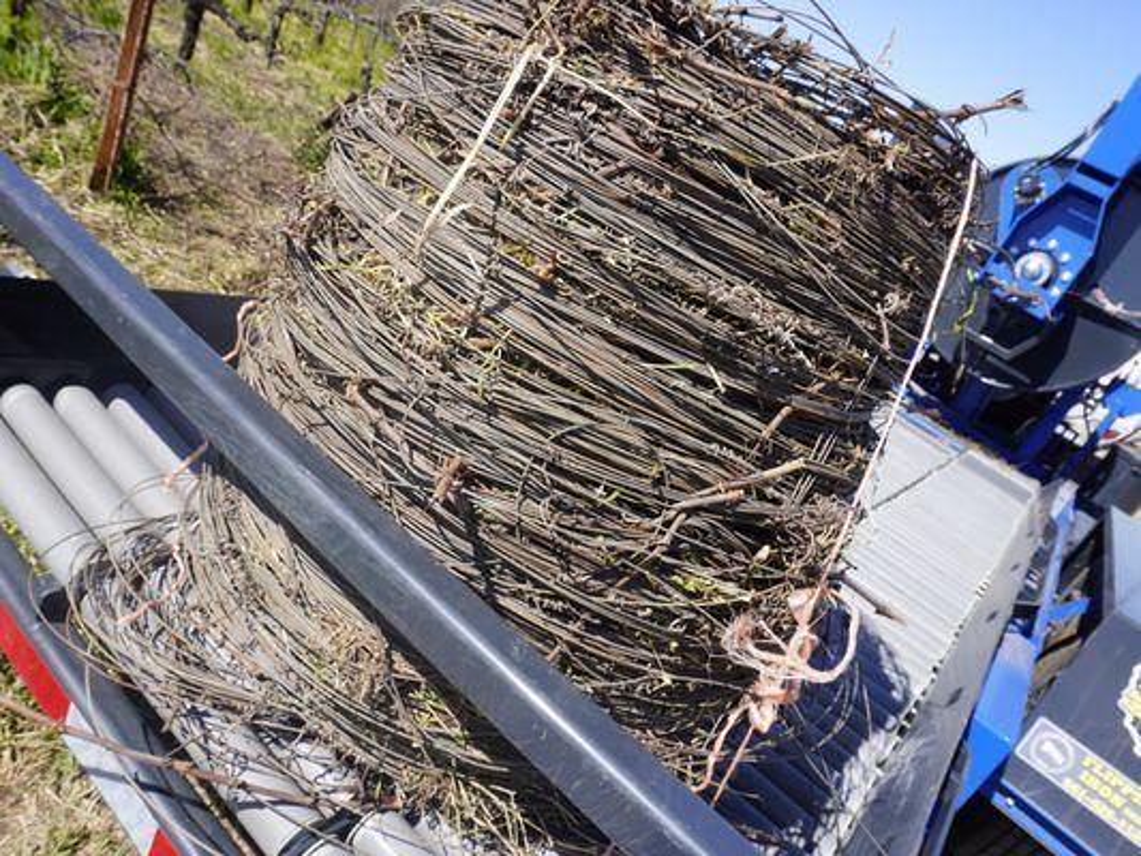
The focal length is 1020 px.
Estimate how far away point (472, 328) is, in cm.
68.6
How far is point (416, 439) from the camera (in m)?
0.70
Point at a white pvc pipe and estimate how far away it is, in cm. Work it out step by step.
Location: (118, 454)
Edge pixels: (61, 390), (172, 516)
Apparent size = sqrt((172 - 61)^2 + (516 - 390)^2) = 168 px
Physical size: about 17.0 cm
Distance = focal length * physical size / apparent size = 1020 * 17.0 / 168 = 103.2 cm
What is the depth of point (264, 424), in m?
0.68
